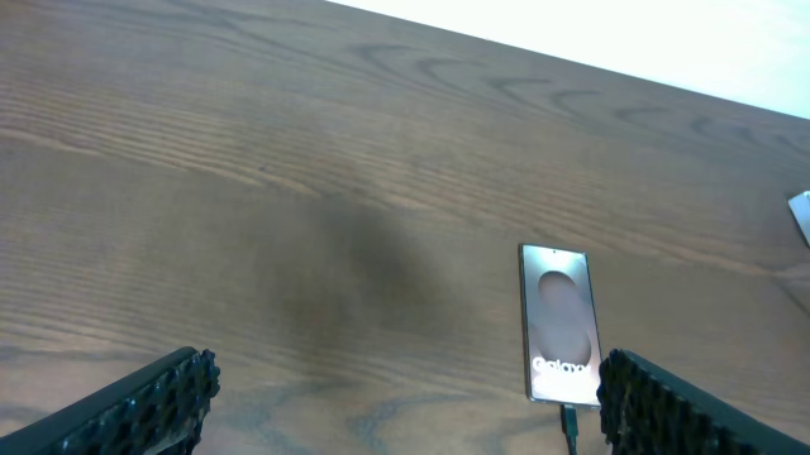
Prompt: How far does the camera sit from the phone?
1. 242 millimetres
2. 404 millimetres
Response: 2

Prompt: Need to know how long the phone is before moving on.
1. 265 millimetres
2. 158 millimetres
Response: 2

